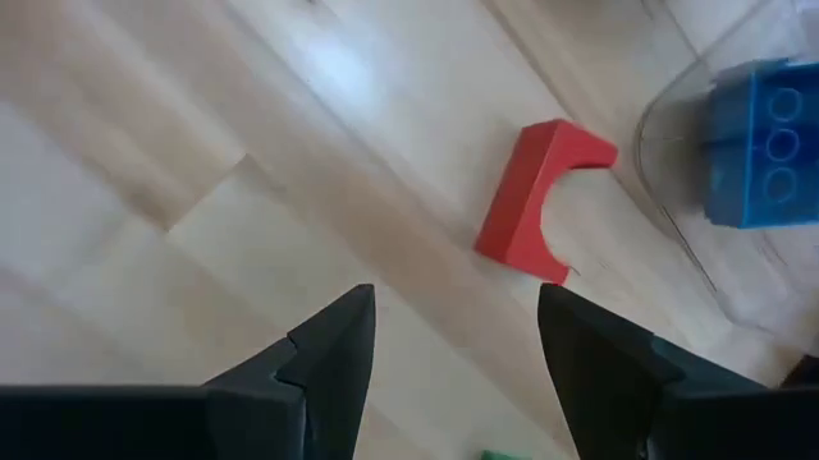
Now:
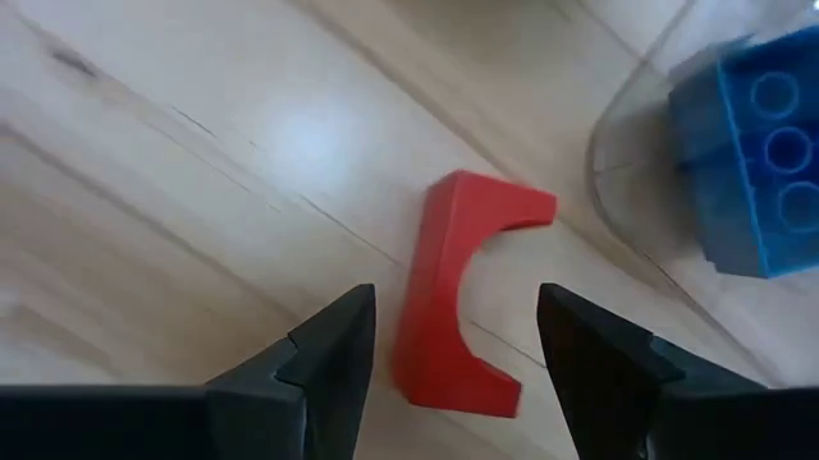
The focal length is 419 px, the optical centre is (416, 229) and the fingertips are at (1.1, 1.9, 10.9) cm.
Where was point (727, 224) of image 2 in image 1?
[726, 192]
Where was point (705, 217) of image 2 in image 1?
[713, 184]
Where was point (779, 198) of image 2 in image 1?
[767, 177]
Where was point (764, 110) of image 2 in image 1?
[775, 114]
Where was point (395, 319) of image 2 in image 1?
[484, 217]
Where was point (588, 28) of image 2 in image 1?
[664, 25]
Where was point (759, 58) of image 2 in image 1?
[783, 77]
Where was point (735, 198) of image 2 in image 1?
[737, 173]
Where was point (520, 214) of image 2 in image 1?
[591, 158]
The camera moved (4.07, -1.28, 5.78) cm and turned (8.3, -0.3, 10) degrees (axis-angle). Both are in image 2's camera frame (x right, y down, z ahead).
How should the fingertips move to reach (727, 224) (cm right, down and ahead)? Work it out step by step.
Match in image 1: (726, 192)
Lens distortion: small
With the camera's turn undone = (726, 192) rotated by (-8.3, 0.3, -10) degrees = (720, 199)
Disparity in y = 199 - 224 = -25 px
Pixels from centre = 199 - 229 = -30 px
Depth = (focal length · move down - pixels from centre · move ahead) / disparity = (419 · (-1.28) - (-30) · 5.78) / (-25) = (-536.32 - (-173.4)) / (-25) = -362.92 / (-25) = 14.5 cm
Right of the camera = (x - centre x) · depth / focal length = (727 - 416) · 14.5 / 419 = 10.8 cm
Down from the camera = (y - centre y) · depth / focal length = (224 - 229) · 14.5 / 419 = -0.2 cm
Offset = (right, down, depth) - fingertips = (10.8, -0.2, 14.5) - (1.1, 1.9, 10.9) = (9.7, -2.1, 3.6) cm
Between the fingers? no
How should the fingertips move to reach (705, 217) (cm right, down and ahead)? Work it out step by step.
Match in image 1: (713, 184)
Lens distortion: small, but the shift is too small to rely on once the turn is undone
Estimated depth ≈ 14.7 cm
Right of the camera ≈ 10.3 cm
Down from the camera ≈ -0.4 cm
Offset = (right, down, depth) - fingertips = (10.3, -0.4, 14.7) - (1.1, 1.9, 10.9) = (9.2, -2.3, 3.8) cm
Between the fingers? no
